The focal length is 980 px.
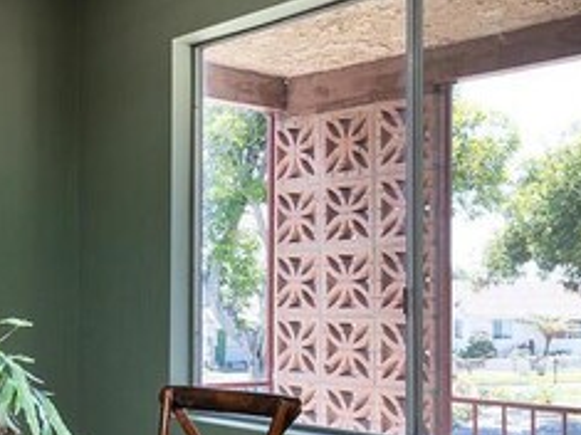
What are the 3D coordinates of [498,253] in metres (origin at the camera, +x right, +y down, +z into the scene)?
(0.57, 0.11, 2.92)

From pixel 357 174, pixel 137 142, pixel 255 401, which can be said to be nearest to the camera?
pixel 255 401

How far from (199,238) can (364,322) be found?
87 centimetres

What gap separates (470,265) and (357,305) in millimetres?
417

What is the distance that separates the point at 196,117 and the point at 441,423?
1545 millimetres

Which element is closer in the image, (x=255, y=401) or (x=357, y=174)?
(x=255, y=401)

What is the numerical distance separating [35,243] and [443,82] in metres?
1.77

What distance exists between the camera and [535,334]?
2823 mm

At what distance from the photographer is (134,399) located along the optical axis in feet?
12.3

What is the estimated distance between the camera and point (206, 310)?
3.75m

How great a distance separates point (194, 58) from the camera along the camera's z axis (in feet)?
12.6

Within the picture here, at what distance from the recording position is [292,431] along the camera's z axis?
10.7 ft

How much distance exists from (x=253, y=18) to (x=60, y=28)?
1.03 meters

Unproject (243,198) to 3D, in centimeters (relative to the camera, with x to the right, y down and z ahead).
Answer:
(-18, -7, 366)

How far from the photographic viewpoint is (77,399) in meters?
3.97

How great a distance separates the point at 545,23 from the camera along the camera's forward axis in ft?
9.56

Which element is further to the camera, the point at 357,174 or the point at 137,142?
the point at 137,142

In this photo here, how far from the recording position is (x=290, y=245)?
3.47 meters

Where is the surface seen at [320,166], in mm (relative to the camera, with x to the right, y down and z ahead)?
(89, -165, 3401)

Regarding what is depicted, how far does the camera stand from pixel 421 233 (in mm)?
3047

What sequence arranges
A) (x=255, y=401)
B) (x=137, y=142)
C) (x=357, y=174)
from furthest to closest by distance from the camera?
1. (x=137, y=142)
2. (x=357, y=174)
3. (x=255, y=401)

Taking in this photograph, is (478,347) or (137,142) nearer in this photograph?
(478,347)

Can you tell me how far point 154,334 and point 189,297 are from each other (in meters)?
0.20
